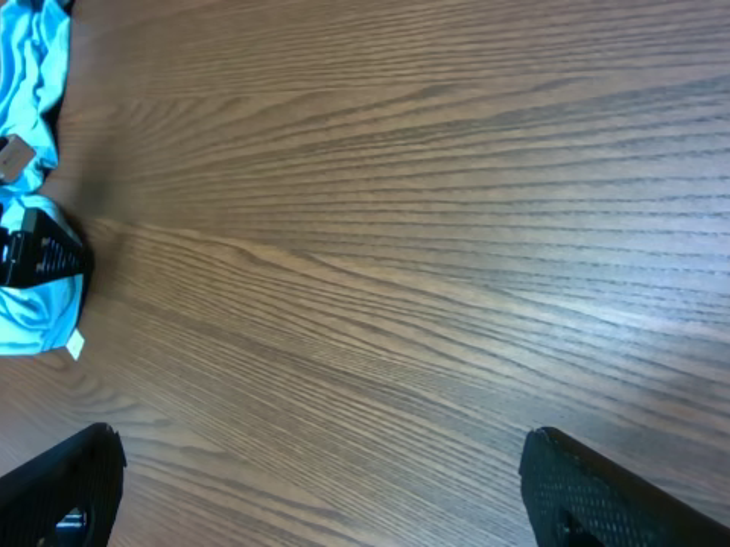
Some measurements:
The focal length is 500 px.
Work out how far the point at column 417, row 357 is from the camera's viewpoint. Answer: Close to 306 mm.
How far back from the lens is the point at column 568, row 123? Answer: Roughly 275 mm from the viewpoint.
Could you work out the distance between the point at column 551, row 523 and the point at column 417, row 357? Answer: Approximately 218 mm.
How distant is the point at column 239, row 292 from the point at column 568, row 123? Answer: That's roughly 255 mm.
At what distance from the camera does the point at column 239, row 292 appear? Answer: Close to 386 mm.
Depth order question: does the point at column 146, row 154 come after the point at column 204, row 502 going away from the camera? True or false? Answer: True
